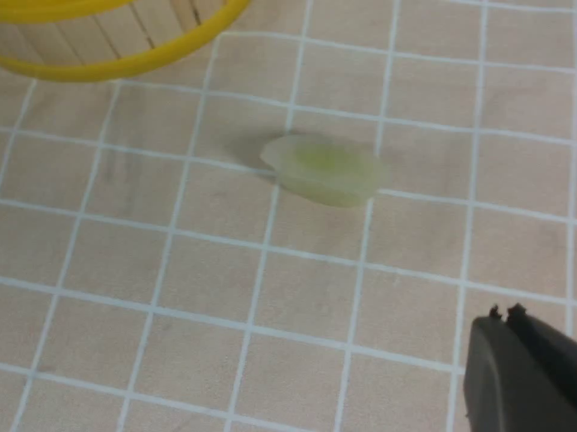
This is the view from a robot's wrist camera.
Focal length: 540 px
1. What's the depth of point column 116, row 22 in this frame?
27.3 cm.
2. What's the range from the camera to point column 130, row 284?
27.5 cm.
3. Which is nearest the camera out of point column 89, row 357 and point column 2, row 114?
Point column 89, row 357.
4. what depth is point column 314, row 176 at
25.9 cm.
